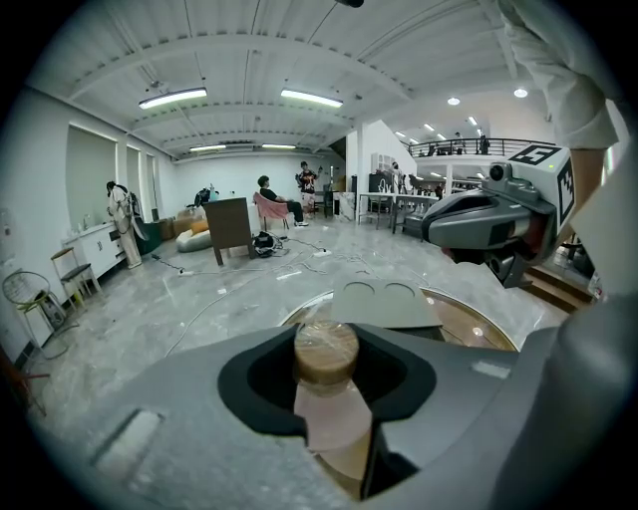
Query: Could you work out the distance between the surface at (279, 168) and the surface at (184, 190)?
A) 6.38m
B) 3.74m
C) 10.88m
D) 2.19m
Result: B
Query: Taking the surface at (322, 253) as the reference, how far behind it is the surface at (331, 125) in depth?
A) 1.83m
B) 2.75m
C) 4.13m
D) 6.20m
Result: A
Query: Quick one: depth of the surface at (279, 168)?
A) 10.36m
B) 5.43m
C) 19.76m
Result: B
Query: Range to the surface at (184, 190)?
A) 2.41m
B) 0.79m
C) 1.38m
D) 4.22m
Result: D
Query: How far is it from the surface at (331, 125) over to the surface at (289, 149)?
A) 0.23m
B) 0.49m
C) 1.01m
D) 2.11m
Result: D
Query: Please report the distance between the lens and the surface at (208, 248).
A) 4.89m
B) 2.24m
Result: B
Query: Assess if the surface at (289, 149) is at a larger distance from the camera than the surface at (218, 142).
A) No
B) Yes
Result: B
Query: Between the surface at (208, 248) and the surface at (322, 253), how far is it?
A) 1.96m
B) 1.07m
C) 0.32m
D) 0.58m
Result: A
